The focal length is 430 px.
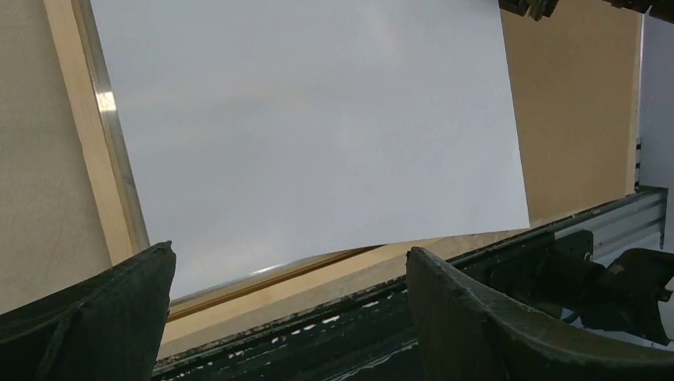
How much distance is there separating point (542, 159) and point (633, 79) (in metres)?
0.217

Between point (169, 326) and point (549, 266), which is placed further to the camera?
point (549, 266)

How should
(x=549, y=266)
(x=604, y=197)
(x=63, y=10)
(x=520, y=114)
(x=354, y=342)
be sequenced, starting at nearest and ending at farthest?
(x=63, y=10) → (x=354, y=342) → (x=520, y=114) → (x=549, y=266) → (x=604, y=197)

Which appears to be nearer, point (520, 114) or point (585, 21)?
point (520, 114)

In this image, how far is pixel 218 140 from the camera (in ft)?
1.054

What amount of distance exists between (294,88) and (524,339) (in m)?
0.301

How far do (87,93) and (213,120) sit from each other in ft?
0.289

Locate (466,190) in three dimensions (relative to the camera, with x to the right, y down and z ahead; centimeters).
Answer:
(10.7, 0.0, 36.0)

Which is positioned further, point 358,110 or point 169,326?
point 358,110

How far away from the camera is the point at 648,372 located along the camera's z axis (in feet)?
0.152

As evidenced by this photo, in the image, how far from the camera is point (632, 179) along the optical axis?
0.637 meters

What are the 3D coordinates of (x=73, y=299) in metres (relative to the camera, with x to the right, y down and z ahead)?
(-0.057, 0.024, 0.089)

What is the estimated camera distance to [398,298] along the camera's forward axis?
0.442 m

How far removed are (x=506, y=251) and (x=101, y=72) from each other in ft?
1.498

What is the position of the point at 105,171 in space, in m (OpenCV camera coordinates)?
(-0.154, -0.013, 0.272)

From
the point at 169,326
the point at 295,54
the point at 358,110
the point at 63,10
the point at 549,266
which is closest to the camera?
the point at 63,10

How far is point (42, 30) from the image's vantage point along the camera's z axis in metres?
0.254

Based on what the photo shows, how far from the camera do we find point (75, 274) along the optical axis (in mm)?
283

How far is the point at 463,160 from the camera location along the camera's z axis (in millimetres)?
355

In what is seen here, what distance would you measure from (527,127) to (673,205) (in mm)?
367

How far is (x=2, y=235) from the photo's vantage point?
25.8cm

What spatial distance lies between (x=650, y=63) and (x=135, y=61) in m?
0.731

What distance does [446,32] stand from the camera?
0.340 metres
